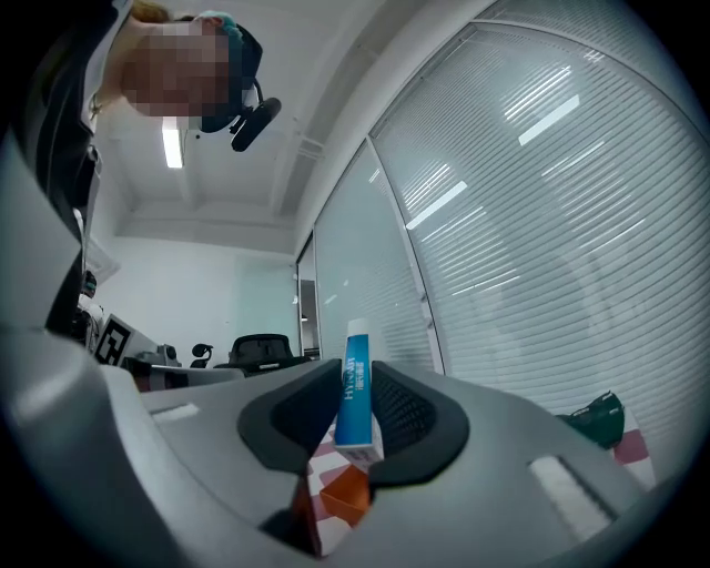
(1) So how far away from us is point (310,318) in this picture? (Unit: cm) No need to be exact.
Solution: 221
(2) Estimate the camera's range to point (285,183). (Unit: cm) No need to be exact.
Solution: 210
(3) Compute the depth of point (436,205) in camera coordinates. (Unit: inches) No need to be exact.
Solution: 22
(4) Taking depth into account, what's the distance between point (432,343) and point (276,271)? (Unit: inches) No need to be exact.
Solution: 89
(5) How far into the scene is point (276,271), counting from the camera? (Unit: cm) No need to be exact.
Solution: 228
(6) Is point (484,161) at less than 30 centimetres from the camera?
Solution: no
